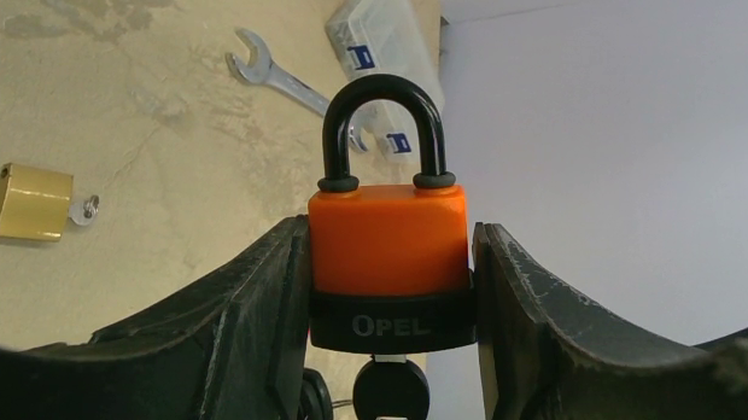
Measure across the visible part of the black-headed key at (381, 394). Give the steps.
True size ≈ 2.2 cm
Edges: (354, 394), (430, 394)
Size in the image = 430 - 354 = 76 px
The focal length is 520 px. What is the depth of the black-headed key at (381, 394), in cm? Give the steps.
Distance from the camera = focal length × true size / size in the image = 520 × 2.2 / 76 = 15.1 cm
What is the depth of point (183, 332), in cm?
7.0
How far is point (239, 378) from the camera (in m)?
0.08
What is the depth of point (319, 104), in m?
0.52
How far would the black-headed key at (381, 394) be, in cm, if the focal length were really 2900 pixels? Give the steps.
Distance from the camera = focal length × true size / size in the image = 2900 × 2.2 / 76 = 83.9 cm
